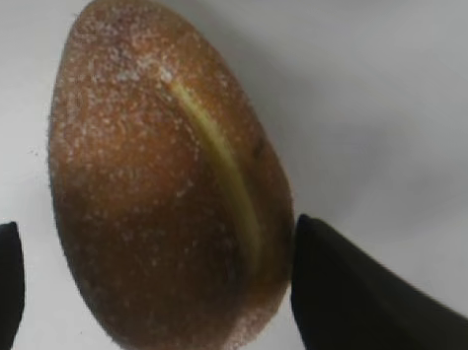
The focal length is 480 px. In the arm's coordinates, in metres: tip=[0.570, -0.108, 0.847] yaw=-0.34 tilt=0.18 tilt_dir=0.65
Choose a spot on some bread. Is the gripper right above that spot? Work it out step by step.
Bread: at (161, 199)
Spot straight below the gripper: (158, 253)
Error right in the picture ≈ 0.000 m
Error up in the picture ≈ 0.015 m
Picture right, in the arm's axes = (cos(yaw), sin(yaw)) = (cos(-0.34), sin(-0.34)) = (0.943, -0.333)
Picture up, in the arm's axes = (-sin(yaw), cos(yaw)) = (0.333, 0.943)
Move = error right × picture right + error up × picture up = 0.000 × (0.943, -0.333) + 0.015 × (0.333, 0.943) = (0.005, 0.014) m
Target = tip + move = (0.570, -0.108) + (0.005, 0.014) = (0.575, -0.094) m
Length of the move = √(0.005² + 0.014²) = 0.015 m
Lined up (within 0.02 m)? 0.015 < 0.02, so yes
